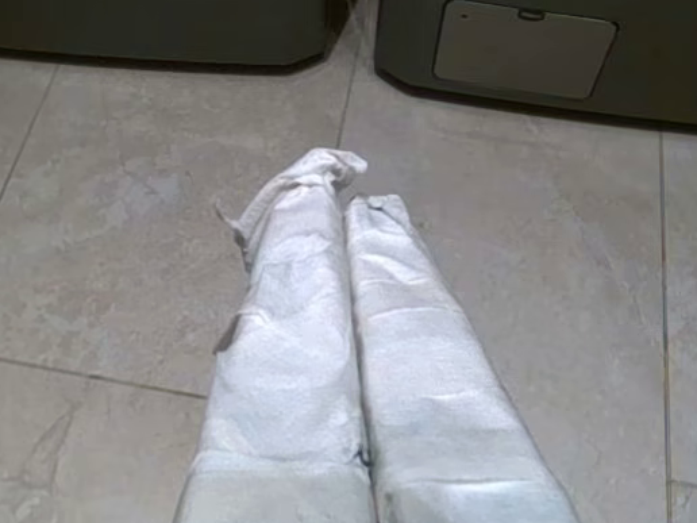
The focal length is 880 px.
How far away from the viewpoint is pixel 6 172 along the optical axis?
95.3 cm

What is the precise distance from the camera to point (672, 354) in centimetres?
86.8

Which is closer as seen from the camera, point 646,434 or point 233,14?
point 646,434

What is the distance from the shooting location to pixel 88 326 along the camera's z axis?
85.8 centimetres

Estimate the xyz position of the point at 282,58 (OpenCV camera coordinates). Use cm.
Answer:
(-7.9, -23.4, 100.8)

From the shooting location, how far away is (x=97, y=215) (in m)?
0.928

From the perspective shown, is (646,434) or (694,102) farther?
(694,102)

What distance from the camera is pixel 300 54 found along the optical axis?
3.316ft

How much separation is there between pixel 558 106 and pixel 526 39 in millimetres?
109

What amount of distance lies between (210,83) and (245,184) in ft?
0.516

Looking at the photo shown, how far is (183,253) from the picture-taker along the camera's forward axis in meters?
0.908

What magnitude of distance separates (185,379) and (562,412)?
35.4cm

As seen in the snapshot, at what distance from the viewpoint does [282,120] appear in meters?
1.005

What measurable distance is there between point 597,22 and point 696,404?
37.6 cm

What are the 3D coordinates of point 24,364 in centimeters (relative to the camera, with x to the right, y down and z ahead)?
(-32.0, 10.1, 83.3)

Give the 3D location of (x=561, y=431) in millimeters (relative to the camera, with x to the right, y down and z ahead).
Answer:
(190, 155, 821)

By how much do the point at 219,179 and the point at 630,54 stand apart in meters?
0.443

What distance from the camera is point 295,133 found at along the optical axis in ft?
3.266

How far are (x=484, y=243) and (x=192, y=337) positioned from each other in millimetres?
315

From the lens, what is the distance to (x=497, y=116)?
101.7 centimetres
